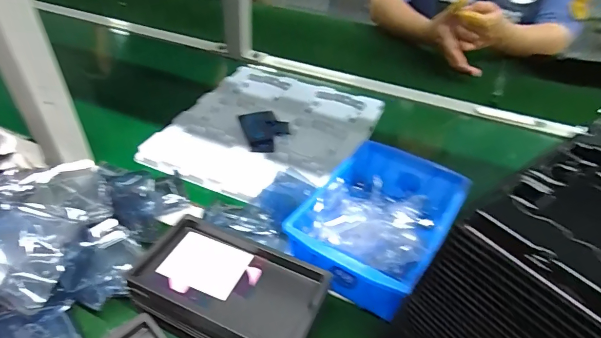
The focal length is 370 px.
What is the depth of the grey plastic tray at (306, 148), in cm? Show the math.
Edge pixels: (135, 159), (384, 105)
True size: about 40.0 cm
Apparent size = sqrt((384 - 135)^2 + (159 - 105)^2) = 255 px
Depth = focal length * true size / apparent size = 370 * 40.0 / 255 = 58.0 cm
